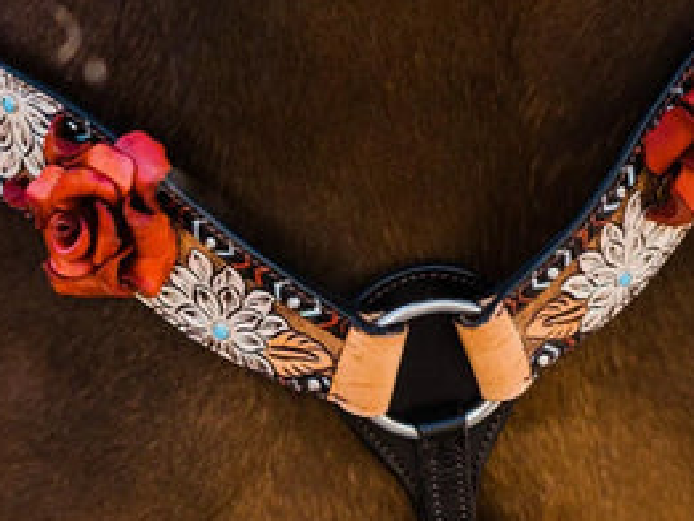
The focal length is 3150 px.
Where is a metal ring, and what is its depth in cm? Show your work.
Pixel: (429, 312)
Edges: (421, 434), (429, 301)
Span in pixels = √((429 − 421)² + (434 − 301)²) = 133 px
Real span ≈ 6.3 cm
Distance = focal length × real span ÷ span in pixels = 3150 × 6.3 ÷ 133 = 149.2 cm
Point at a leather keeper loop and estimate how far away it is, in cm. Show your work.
Pixel: (368, 370)
Edges: (349, 413), (384, 330)
Span in pixels = √((384 − 349)² + (413 − 330)²) = 90 px
Real span ≈ 4.2 cm
Distance = focal length × real span ÷ span in pixels = 3150 × 4.2 ÷ 90 = 147.0 cm
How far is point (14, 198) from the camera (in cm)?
148.0
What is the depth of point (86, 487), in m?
1.52
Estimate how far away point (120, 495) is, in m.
1.52
